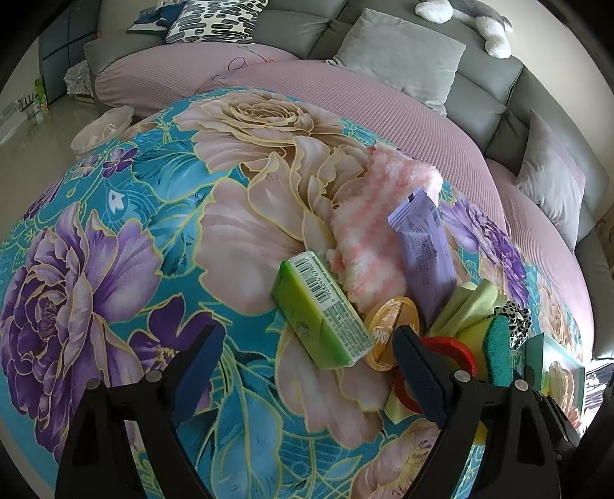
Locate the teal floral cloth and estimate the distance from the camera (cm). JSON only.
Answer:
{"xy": [114, 238], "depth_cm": 14.2}

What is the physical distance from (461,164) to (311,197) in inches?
15.07

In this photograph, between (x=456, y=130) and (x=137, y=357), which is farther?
(x=456, y=130)

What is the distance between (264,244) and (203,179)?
8.3 cm

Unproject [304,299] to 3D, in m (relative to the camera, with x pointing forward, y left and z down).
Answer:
(0.118, 0.001, 0.018)

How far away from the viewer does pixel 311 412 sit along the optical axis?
128mm

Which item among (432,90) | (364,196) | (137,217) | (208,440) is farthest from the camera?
(432,90)

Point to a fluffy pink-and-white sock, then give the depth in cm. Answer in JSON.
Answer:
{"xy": [368, 234], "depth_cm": 16.8}

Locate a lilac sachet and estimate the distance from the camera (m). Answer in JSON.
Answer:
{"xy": [424, 241], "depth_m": 0.147}

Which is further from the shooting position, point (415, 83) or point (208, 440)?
point (415, 83)

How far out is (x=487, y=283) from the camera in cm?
12.8

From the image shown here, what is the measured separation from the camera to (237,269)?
6.21 inches

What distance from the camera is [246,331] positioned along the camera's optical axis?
0.141 meters

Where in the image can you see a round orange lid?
(390, 327)

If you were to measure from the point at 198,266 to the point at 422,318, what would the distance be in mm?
171

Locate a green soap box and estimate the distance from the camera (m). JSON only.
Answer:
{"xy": [322, 307], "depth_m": 0.116}

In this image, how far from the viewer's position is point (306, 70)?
1.428 feet

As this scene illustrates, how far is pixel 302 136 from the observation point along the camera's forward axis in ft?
0.816

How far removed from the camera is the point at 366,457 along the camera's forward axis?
116 millimetres

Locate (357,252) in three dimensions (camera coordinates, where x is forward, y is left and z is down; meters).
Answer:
(0.159, -0.035, -0.008)

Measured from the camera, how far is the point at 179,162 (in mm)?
183

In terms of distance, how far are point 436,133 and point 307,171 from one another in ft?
1.318
